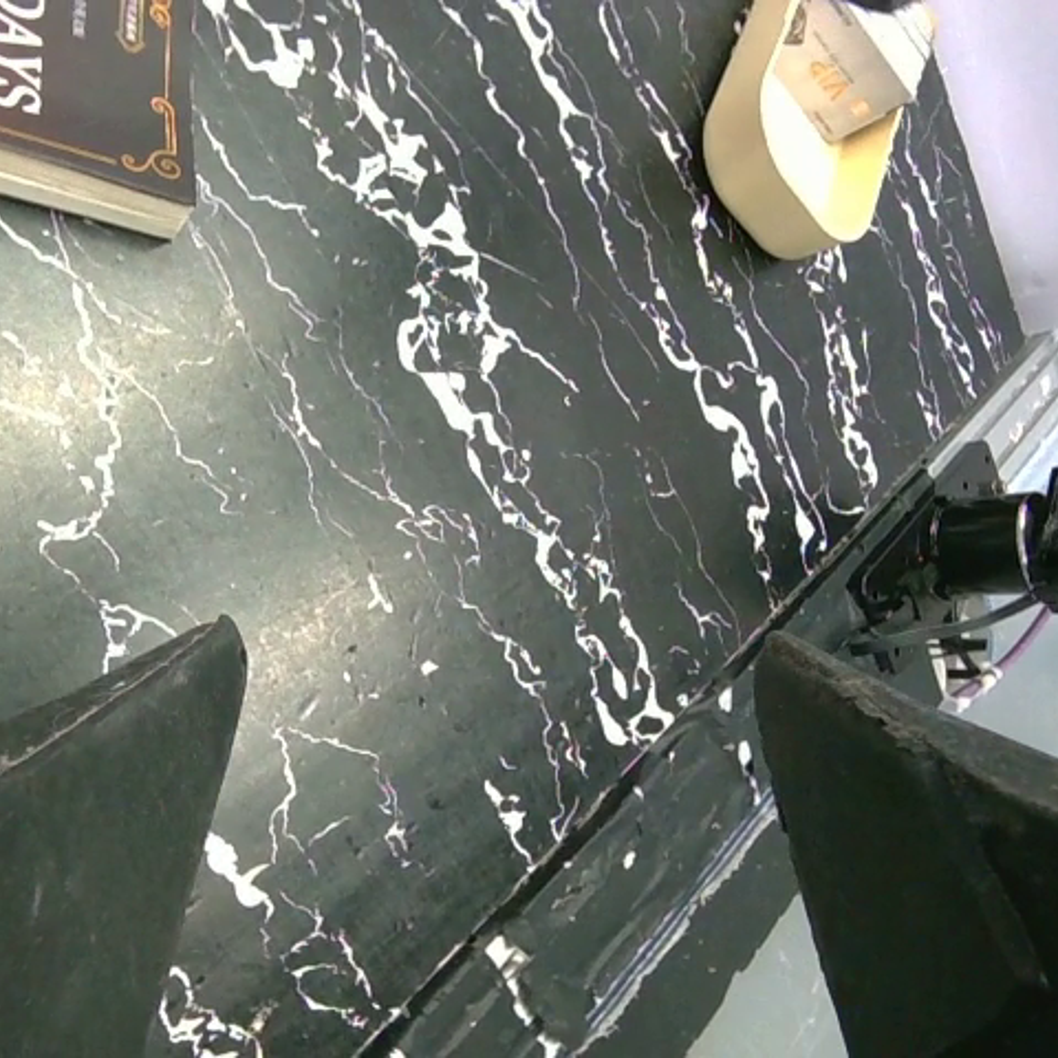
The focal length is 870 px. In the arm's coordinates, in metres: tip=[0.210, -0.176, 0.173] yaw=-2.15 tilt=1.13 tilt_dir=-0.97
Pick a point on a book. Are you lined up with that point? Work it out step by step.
Book: pixel (51, 104)
Where the gripper would land if it went straight down: (187, 640)
Error right in the image: about -0.052 m
Error up in the image: about 0.152 m
Image right, in the arm's axes = (cos(yaw), sin(yaw)) = (cos(-2.15), sin(-2.15)) = (-0.547, -0.837)
Image up, in the arm's axes = (-sin(yaw), cos(yaw)) = (0.837, -0.547)
Move = error right * image right + error up * image up = -0.052 * (-0.547, -0.837) + 0.152 * (0.837, -0.547) = (0.156, -0.040) m
New position = tip + move = (0.210, -0.176) + (0.156, -0.040) = (0.366, -0.216) m
Distance to move = sqrt(0.156^2 + (-0.040)^2) = 0.161 m
Lined up (within 0.02 m)? 0.161 >= 0.02, so no
